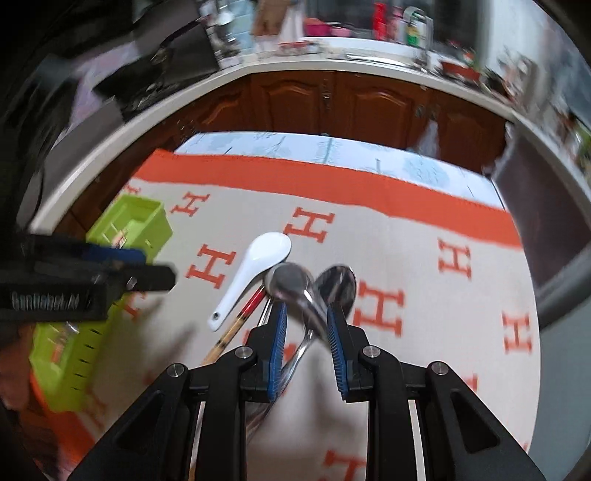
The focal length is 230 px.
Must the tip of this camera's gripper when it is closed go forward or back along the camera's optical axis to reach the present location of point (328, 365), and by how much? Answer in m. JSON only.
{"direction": "forward", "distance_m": 0.039}

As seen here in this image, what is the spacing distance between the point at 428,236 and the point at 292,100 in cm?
84.5

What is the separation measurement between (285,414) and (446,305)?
0.588ft

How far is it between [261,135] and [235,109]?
0.502 metres

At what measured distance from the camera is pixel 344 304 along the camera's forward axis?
180 mm

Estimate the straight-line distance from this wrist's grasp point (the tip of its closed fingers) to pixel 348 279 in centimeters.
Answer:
6.8

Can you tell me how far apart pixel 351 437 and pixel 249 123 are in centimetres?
106.0

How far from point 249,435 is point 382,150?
444mm

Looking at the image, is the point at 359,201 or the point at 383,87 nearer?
the point at 359,201

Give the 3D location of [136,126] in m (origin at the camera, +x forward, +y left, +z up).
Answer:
(0.358, 0.398, 0.299)

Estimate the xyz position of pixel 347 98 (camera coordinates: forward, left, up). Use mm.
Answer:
(724, -163, 603)

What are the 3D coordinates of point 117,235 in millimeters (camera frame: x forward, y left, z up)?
(256, 288, 28)

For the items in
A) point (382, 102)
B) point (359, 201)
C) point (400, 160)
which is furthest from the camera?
point (382, 102)

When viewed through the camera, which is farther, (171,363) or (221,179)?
(221,179)

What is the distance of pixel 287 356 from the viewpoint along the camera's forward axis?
0.173m

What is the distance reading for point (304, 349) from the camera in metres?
0.175

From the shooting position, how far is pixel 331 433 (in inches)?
5.30

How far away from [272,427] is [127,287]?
0.471 feet

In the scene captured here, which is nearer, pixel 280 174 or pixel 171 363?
pixel 171 363

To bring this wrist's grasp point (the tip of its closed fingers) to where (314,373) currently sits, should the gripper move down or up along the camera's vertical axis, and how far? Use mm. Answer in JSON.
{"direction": "down", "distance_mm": 60}

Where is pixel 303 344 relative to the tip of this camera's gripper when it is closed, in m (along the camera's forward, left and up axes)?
(0.047, 0.003, -0.038)

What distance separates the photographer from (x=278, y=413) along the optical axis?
146 millimetres

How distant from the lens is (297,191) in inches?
11.41

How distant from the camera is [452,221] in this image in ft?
0.829

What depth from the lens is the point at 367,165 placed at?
13.15 inches

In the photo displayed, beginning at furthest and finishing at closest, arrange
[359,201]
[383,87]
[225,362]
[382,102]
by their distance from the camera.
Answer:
[382,102]
[383,87]
[359,201]
[225,362]

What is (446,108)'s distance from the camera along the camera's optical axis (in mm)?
606
